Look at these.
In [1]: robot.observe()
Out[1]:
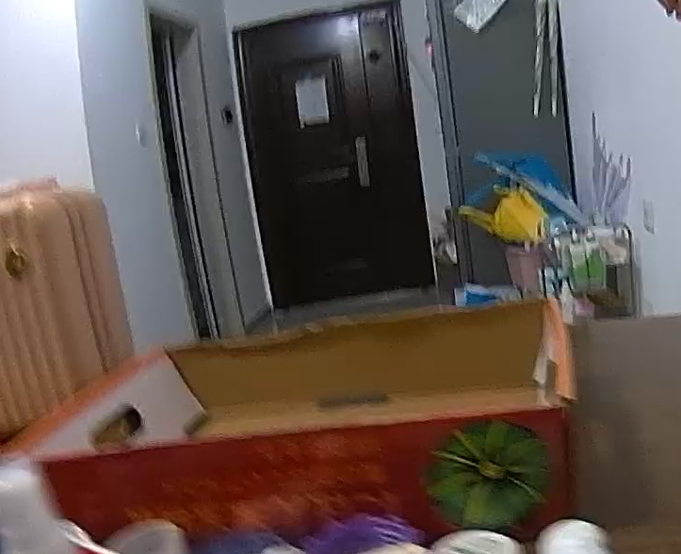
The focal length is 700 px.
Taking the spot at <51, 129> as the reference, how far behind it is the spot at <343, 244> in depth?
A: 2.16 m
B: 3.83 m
A
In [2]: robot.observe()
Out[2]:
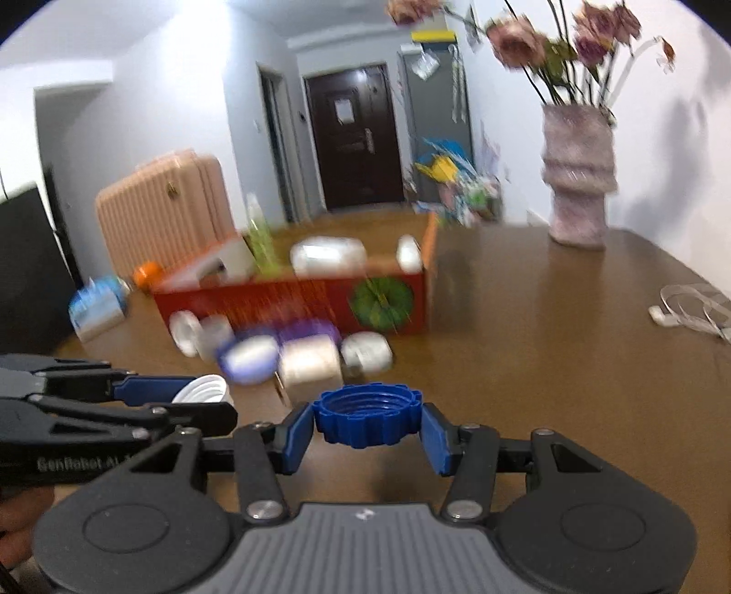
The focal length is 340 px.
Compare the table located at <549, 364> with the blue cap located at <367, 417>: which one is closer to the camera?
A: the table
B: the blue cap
B
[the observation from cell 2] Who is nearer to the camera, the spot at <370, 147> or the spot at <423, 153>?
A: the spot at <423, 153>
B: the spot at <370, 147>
A
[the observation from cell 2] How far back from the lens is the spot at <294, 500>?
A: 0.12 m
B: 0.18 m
B
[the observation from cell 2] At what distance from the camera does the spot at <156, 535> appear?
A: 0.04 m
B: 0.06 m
A
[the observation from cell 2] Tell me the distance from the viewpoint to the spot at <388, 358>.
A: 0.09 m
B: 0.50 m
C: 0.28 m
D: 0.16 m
C
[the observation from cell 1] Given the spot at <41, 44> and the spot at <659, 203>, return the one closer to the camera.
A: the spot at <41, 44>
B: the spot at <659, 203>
B
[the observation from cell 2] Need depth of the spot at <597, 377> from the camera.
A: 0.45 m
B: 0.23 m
B
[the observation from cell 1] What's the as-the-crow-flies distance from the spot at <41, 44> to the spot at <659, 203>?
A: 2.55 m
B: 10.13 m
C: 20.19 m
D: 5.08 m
A
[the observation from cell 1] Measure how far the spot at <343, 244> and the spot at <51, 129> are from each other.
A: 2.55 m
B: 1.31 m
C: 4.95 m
A
